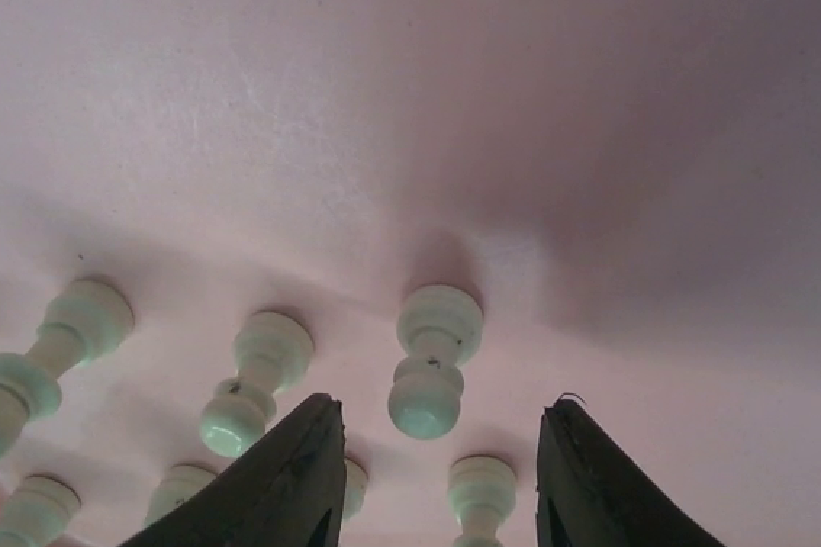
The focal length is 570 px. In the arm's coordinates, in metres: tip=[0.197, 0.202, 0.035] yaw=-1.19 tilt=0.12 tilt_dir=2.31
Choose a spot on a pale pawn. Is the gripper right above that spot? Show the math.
Pale pawn: at (434, 377)
Spot straight below the gripper: (446, 429)
Offset right in the picture ≈ -0.003 m
Offset up in the picture ≈ 0.010 m
Picture right, in the arm's axes = (cos(yaw), sin(yaw)) = (cos(-1.19), sin(-1.19)) = (0.372, -0.928)
Picture up, in the arm's axes = (-sin(yaw), cos(yaw)) = (0.928, 0.372)
Move = offset right × picture right + offset up × picture up = -0.003 × (0.372, -0.928) + 0.010 × (0.928, 0.372) = (0.008, 0.007) m
Goal = tip + move = (0.197, 0.202) + (0.008, 0.007) = (0.205, 0.209) m
Distance to move = √(0.008² + 0.007²) = 0.011 m
Lined up (within 0.02 m)? 0.011 < 0.02, so yes
